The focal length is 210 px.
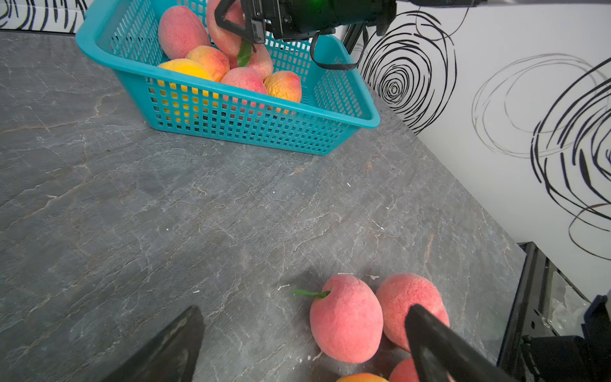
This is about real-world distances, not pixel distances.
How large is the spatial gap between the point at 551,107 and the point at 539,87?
0.149 ft

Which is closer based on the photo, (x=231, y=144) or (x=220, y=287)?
(x=220, y=287)

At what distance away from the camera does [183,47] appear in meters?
0.331

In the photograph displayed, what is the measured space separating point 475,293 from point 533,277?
0.206 metres

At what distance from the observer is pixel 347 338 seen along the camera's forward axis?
0.189 m

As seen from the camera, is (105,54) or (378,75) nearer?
(105,54)

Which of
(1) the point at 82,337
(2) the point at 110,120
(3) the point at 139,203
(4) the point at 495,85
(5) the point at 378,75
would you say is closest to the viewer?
(1) the point at 82,337

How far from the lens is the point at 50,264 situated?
186mm

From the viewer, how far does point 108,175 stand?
24.2 cm

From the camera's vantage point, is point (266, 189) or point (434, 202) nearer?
point (266, 189)

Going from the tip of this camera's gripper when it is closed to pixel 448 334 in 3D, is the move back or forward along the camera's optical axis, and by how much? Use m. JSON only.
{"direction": "back", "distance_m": 0.022}

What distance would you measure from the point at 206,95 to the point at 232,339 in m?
0.247

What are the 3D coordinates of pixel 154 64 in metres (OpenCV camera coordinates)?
(-0.227, -0.183, 0.324)

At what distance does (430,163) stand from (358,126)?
32.3 cm

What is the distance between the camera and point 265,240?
0.891 ft

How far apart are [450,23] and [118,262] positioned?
0.770 m

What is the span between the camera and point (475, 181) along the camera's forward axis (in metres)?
0.570

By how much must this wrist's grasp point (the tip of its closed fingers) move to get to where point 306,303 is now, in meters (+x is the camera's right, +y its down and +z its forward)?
(0.004, 0.071, 0.155)

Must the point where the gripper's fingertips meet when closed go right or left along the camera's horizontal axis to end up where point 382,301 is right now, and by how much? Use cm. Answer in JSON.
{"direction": "right", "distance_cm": 9.3}

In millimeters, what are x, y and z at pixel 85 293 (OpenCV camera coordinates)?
(-190, 82, 185)

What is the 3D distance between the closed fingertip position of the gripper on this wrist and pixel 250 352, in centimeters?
15.5

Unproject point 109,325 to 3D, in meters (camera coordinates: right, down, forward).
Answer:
(-0.165, 0.105, 0.180)

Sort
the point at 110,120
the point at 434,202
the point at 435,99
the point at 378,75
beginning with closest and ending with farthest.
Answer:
1. the point at 110,120
2. the point at 434,202
3. the point at 435,99
4. the point at 378,75

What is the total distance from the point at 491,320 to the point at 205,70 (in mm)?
567

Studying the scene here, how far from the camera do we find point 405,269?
1.095ft

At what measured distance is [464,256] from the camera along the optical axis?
403mm

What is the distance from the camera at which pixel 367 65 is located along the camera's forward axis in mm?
711
